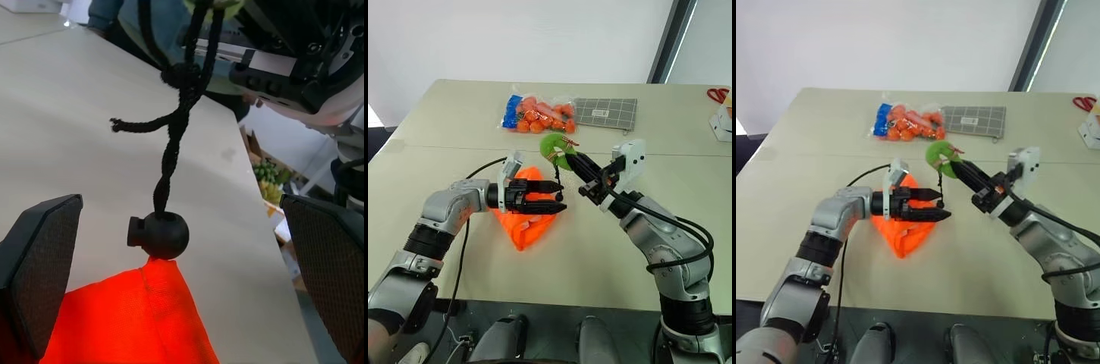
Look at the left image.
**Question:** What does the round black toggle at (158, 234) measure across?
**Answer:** It measures about 1.7 cm.

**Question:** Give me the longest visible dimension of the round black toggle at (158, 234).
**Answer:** It comes to about 2.6 cm.

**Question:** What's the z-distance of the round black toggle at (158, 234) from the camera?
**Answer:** It's roughly 11.6 cm from the lens.

